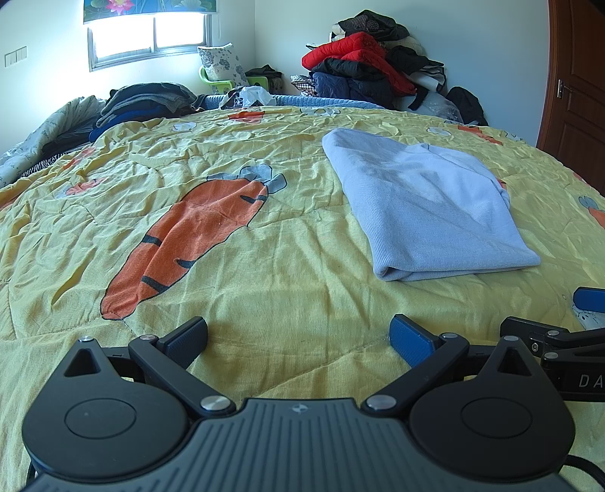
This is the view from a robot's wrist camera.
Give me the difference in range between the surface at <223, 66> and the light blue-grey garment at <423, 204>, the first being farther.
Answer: roughly 161.7 centimeters
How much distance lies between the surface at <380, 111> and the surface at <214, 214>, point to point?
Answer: roughly 63.1 centimeters
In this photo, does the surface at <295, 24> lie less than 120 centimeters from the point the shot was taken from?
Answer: no
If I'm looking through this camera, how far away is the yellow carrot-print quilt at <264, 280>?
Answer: roughly 18.1 centimeters
